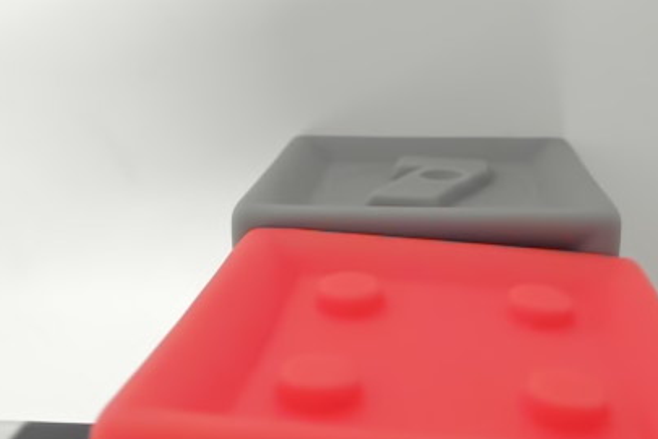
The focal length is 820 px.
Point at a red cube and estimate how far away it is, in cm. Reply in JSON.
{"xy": [399, 428], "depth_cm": 6.7}
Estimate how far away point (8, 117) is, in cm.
16.1
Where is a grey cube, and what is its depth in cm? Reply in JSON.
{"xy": [485, 190], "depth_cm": 13.5}
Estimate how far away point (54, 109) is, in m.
0.16
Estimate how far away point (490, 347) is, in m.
0.08
